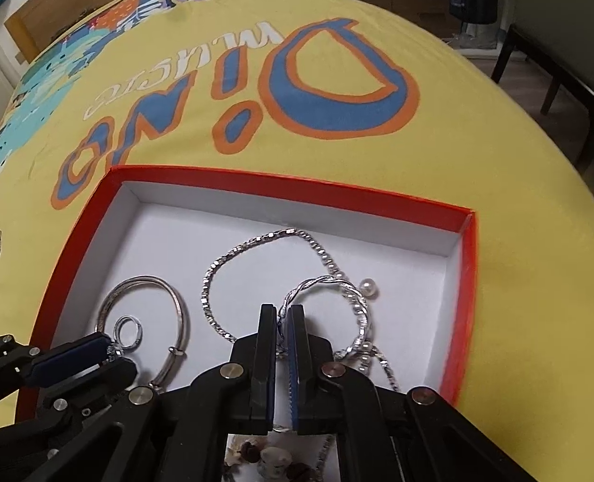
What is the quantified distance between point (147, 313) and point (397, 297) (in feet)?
0.430

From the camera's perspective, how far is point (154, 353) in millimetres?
133

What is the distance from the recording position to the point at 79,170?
0.747 feet

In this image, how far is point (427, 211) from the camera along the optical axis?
0.347 feet

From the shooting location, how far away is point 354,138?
0.171 m

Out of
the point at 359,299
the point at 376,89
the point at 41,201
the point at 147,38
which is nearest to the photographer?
the point at 359,299

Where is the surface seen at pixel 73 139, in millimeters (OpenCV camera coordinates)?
(-275, -126, 266)

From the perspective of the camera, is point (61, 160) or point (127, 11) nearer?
point (61, 160)

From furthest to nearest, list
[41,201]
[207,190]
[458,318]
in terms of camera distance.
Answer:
[41,201], [207,190], [458,318]

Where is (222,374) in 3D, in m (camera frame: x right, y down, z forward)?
(-0.021, 0.039, 0.076)

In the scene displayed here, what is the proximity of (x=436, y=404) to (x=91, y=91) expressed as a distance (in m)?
0.567

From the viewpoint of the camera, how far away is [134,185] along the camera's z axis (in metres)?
0.165

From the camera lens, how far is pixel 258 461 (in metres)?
0.097

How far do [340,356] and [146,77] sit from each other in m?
0.385

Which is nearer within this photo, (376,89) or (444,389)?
(444,389)

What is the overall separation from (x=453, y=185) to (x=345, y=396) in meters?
0.131

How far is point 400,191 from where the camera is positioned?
150 millimetres

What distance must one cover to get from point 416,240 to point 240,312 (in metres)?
0.088

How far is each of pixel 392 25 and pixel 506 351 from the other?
0.372 metres

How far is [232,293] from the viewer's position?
14.1 cm

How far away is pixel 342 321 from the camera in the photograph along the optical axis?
12.4cm

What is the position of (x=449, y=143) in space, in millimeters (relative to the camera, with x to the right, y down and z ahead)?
(99, -63, 163)

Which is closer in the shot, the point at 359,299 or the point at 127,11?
the point at 359,299
